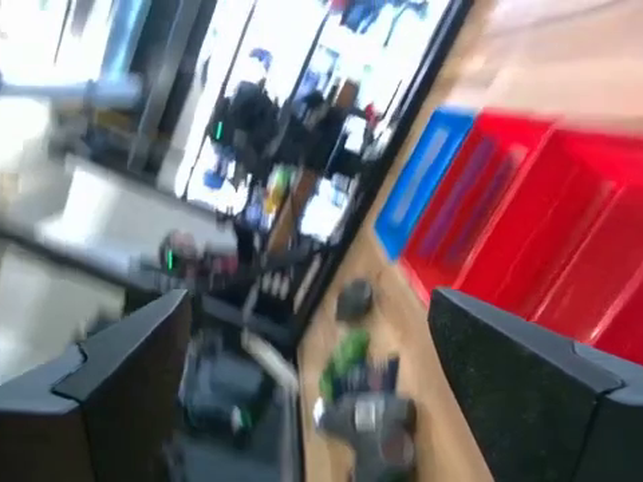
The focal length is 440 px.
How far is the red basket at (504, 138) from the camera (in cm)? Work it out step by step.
Actual span: about 15.5 cm
Edges: (412, 283), (518, 117)
Span in pixels = sqrt((518 - 412)^2 + (283 - 117)^2) = 197 px
Depth = focal length * actual span / span in pixels = 440 * 15.5 / 197 = 34.6 cm
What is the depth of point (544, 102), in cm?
38.3
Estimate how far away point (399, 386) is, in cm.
43.1
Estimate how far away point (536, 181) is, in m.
0.272
